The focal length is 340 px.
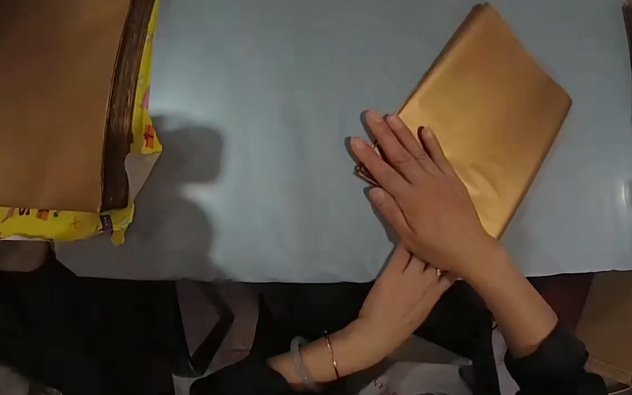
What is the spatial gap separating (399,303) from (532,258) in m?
0.192

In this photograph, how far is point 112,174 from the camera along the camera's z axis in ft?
0.887

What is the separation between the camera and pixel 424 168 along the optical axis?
297mm

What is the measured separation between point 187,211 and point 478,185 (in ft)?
0.943

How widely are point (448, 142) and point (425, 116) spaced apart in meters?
0.035

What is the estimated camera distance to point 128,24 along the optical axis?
25.1cm

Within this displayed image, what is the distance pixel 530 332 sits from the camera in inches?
10.67

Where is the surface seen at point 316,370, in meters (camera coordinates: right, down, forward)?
(-0.001, 0.170, 0.305)

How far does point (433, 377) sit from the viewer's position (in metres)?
0.343

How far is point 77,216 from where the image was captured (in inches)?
10.54

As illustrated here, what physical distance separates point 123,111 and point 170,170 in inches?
2.91

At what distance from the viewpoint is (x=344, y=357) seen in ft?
1.012

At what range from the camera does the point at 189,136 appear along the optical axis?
28.6 centimetres

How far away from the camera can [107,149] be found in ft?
0.864

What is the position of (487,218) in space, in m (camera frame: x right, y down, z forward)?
(0.178, 0.019, 0.322)

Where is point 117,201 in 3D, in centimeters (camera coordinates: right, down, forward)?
(-18.4, -0.1, 27.7)
